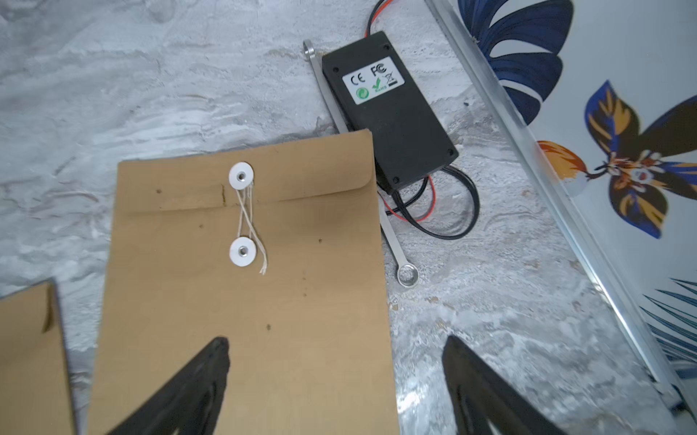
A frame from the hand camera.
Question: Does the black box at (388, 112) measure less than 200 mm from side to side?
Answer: yep

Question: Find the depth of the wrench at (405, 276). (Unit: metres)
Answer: about 0.219 m

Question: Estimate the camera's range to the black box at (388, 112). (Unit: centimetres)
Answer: about 22.6 cm

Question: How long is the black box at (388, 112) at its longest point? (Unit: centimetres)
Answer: about 14.3 cm

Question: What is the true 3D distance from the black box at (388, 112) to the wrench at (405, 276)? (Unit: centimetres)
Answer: about 14.1 cm

